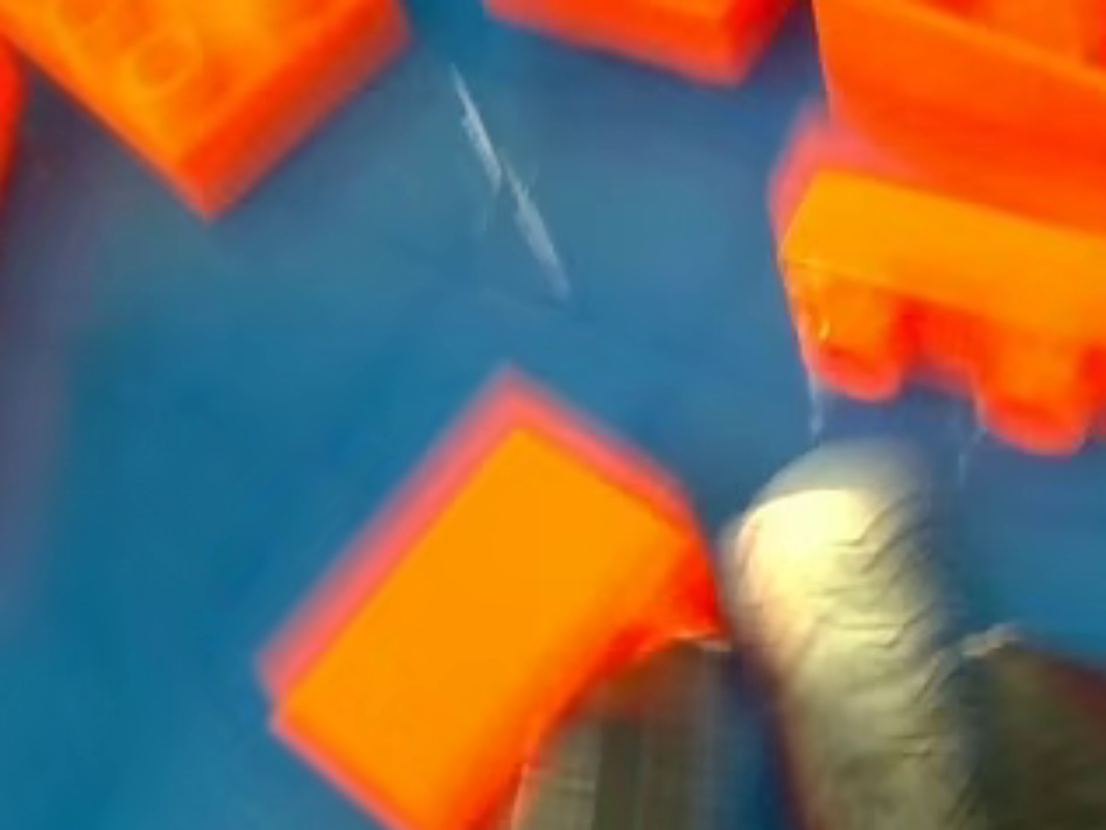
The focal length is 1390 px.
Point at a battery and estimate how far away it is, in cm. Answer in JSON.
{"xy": [880, 775], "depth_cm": 10.1}
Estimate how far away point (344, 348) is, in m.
0.154
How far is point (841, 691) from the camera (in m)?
0.105
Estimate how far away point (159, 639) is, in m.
0.144
